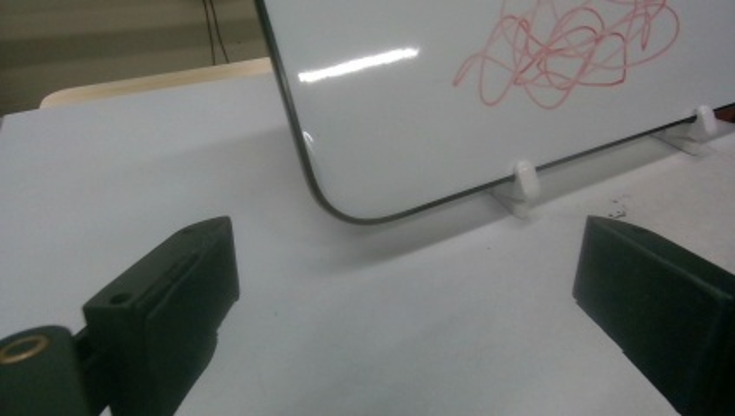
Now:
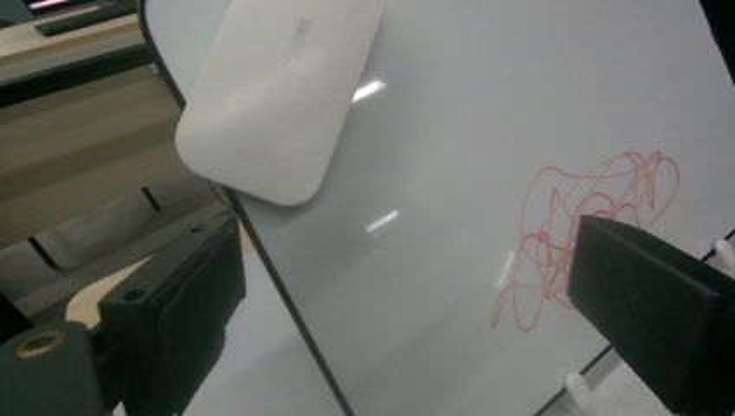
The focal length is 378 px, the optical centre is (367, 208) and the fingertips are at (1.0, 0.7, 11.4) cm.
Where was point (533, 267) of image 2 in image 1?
[507, 48]
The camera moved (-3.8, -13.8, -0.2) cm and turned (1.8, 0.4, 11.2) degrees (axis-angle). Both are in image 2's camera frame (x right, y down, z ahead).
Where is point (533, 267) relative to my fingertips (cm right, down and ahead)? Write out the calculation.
Match in image 1: (507, 48)
Lens distortion: small
Corrected for the turn = (507, 48) rotated by (-1.8, -0.4, -11.2) degrees = (470, 39)
Parallax in y = 39 - 267 = -228 px
Pixels from centre = 39 - 208 = -169 px
Depth = (focal length * move down - pixels from centre * move ahead) / parallax = (378 * (-13.8) - (-169) * (-0.2)) / (-228) = (-5216.4 - 33.8) / (-228) = -5250.2 / (-228) = 23.0 cm
Right of the camera = (x - centre x) * depth / focal length = (533 - 367) * 23.0 / 378 = 10.1 cm
Down from the camera = (y - centre y) * depth / focal length = (267 - 208) * 23.0 / 378 = 3.6 cm
Offset = (right, down, depth) - fingertips = (10.1, 3.6, 23.0) - (1.0, 0.7, 11.4) = (9.1, 2.9, 11.6) cm
Between the fingers? no
